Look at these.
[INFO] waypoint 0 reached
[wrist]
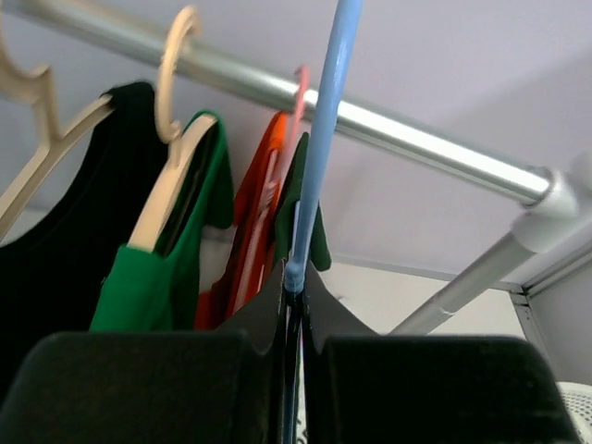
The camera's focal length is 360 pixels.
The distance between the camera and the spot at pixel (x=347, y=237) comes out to 73.1cm.
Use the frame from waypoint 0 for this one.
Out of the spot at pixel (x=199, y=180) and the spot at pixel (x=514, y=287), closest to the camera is the spot at pixel (x=199, y=180).
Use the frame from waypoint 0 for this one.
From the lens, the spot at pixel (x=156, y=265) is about 18.0cm away.
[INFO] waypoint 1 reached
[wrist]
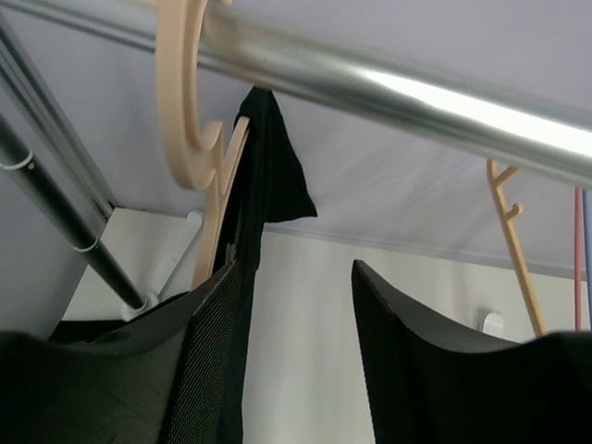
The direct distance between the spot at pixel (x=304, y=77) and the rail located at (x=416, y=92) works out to 3.1cm.
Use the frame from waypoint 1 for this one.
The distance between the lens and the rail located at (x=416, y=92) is 9.7cm.
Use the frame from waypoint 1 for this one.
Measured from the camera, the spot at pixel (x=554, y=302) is 63.8cm away.
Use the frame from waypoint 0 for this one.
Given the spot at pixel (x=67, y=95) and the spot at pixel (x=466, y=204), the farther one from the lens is the spot at pixel (x=466, y=204).
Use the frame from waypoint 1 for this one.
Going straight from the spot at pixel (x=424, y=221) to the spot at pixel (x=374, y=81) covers 53.5cm.
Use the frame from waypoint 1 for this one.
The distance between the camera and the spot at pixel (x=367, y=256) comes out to 65.6cm.
